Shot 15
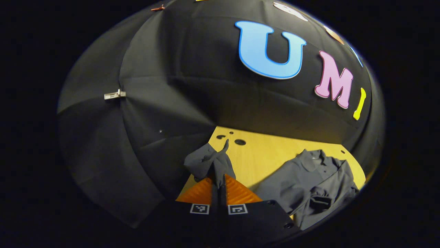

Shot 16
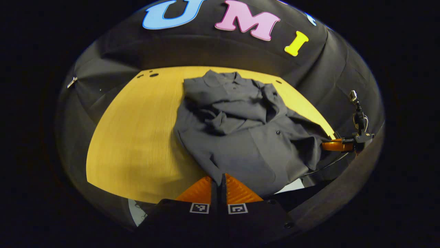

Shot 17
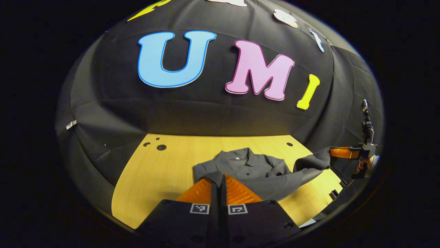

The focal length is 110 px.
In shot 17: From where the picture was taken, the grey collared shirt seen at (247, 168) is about 17 inches away.
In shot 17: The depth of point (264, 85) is 18 inches.
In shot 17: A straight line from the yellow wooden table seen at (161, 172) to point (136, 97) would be 16 inches long.
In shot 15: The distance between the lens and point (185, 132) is 22 inches.
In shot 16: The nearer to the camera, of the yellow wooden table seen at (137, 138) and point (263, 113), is the yellow wooden table seen at (137, 138).
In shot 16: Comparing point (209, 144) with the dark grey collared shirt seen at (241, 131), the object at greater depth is the dark grey collared shirt seen at (241, 131).
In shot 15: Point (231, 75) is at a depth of 16 inches.
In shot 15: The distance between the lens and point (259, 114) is 20 inches.
